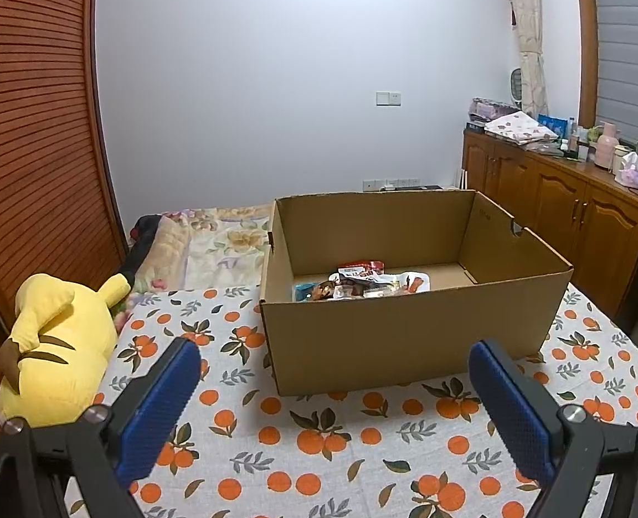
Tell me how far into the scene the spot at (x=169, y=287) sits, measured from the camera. 0.859 m
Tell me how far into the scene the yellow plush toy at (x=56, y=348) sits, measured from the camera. 0.434 m
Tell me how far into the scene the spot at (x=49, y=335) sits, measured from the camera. 0.457 m
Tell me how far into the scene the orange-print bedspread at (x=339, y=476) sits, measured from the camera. 0.241 m
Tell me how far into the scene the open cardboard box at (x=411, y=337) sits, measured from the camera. 0.286 m
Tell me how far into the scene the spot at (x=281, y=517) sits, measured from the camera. 0.209 m
